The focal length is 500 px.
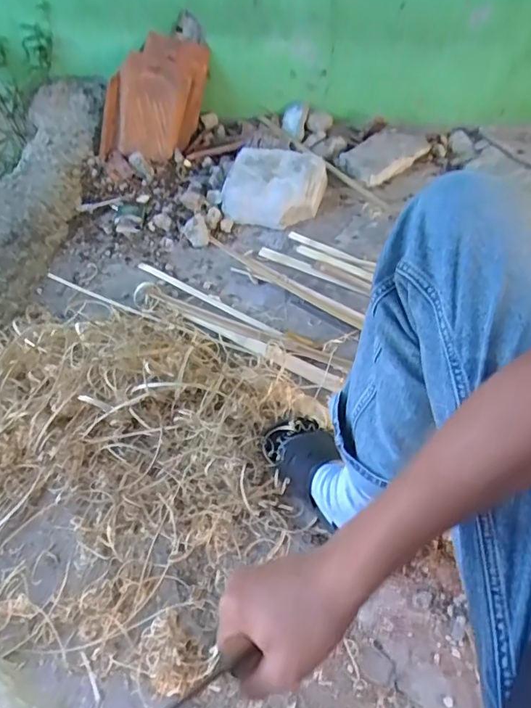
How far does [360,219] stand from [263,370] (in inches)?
21.50

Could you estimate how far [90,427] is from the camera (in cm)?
85.9

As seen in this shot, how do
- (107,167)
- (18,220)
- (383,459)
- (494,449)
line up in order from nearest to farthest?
(494,449), (383,459), (18,220), (107,167)

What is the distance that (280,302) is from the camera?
3.618ft

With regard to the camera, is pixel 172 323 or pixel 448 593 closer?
pixel 448 593

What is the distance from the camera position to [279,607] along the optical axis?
336mm

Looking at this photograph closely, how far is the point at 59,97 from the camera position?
156.0 cm

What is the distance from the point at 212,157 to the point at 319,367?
0.837 metres

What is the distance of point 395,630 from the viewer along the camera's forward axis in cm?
67.3

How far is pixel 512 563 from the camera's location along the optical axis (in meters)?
0.373

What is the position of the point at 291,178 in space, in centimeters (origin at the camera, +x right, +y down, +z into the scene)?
(6.7, -44.3, 126.2)

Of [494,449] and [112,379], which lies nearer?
[494,449]

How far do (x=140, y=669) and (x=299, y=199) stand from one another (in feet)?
3.375

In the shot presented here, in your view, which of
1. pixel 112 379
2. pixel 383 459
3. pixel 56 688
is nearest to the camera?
pixel 383 459

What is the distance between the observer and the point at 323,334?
1041mm

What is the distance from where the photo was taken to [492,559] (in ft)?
1.244

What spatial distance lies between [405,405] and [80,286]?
0.881 m

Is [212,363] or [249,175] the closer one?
[212,363]

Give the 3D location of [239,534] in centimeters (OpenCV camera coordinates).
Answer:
(-4.0, 27.5, 76.1)

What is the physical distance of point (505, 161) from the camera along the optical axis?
1.369 m

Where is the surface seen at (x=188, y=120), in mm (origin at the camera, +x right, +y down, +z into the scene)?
(-233, -712, 1528)

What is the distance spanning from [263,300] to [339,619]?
33.57 inches

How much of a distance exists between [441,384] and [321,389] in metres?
0.460
